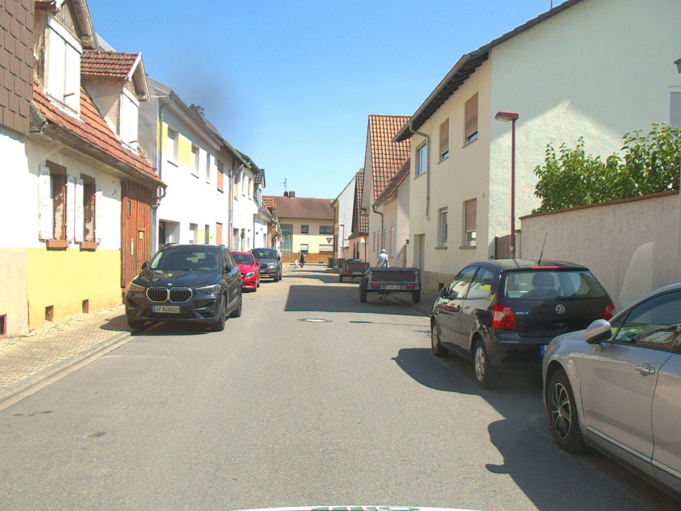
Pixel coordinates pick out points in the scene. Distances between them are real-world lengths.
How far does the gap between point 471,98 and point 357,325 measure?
8.39m

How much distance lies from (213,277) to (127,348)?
9.08 feet

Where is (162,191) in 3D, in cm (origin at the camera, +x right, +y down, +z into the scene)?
(-562, -191, 2160)

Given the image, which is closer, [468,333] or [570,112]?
[468,333]

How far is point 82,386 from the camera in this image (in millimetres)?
7874

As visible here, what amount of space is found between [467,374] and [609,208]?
3.93m

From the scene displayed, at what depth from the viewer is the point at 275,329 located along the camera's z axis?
13.3 metres

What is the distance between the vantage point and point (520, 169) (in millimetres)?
17480

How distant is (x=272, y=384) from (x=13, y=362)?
12.0ft

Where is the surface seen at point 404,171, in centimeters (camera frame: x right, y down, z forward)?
(328, -406, 3507)

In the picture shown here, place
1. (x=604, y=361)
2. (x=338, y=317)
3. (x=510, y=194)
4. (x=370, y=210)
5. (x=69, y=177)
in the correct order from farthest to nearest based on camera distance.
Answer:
(x=370, y=210) > (x=510, y=194) > (x=338, y=317) > (x=69, y=177) > (x=604, y=361)

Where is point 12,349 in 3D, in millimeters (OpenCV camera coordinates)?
(-4755, 1296, 9891)

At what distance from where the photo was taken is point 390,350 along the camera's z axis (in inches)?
428

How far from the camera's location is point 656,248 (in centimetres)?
968

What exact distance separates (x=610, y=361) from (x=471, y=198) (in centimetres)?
1475

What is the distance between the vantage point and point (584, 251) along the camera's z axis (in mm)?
11951

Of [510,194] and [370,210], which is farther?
[370,210]

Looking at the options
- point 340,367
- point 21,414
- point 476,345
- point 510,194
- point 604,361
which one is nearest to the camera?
point 604,361

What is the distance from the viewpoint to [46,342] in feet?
35.0

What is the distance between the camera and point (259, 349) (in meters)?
10.8

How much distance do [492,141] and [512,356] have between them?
10.6m

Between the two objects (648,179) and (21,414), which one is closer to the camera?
(21,414)

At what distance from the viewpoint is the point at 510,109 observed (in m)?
17.5
